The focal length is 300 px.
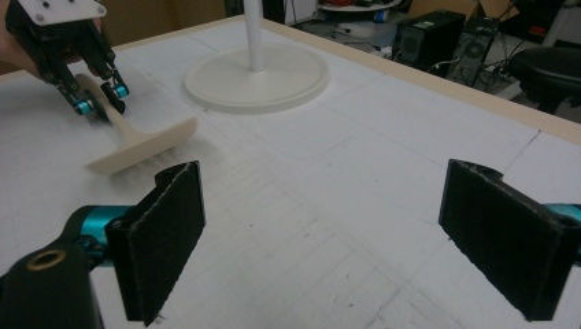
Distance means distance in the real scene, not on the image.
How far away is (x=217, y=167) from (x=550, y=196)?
0.966 ft

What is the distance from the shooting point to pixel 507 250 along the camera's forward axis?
7.2 centimetres

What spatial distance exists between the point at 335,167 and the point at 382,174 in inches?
1.75

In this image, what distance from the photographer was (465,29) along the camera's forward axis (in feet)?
4.759

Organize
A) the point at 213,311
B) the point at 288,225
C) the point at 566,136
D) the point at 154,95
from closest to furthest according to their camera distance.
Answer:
the point at 213,311, the point at 288,225, the point at 566,136, the point at 154,95

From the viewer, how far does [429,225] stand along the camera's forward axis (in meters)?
0.231

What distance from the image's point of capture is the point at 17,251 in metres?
0.226

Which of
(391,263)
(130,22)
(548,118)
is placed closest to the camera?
(391,263)

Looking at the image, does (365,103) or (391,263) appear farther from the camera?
(365,103)

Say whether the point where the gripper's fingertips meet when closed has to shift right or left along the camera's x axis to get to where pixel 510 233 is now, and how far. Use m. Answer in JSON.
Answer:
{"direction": "right", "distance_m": 0.044}

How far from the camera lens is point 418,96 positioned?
1.253 ft

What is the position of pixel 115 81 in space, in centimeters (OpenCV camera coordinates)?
(-21.4, -10.1, 36.3)

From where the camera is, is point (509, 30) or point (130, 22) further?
point (509, 30)

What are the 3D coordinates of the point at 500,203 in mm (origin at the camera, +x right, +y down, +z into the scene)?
(52, 10, 73)

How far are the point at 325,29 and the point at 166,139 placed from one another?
2.525 metres

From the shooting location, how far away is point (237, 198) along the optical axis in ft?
0.854

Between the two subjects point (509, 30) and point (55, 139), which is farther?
point (509, 30)

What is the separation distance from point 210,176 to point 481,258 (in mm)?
239

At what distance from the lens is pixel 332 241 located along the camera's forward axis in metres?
0.224

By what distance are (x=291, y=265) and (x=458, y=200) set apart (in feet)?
0.469

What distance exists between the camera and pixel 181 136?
0.283 m

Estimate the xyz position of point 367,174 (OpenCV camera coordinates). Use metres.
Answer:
(0.072, 0.010, 0.277)

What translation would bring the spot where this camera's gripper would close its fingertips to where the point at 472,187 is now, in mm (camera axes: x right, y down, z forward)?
(43, 0, -28)

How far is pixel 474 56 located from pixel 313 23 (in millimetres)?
1540

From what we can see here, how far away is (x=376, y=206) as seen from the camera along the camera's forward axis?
248mm

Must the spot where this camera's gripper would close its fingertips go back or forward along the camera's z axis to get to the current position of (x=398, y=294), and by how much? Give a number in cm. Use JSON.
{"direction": "forward", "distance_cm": 8.0}

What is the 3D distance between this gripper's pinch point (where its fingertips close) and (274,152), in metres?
0.195
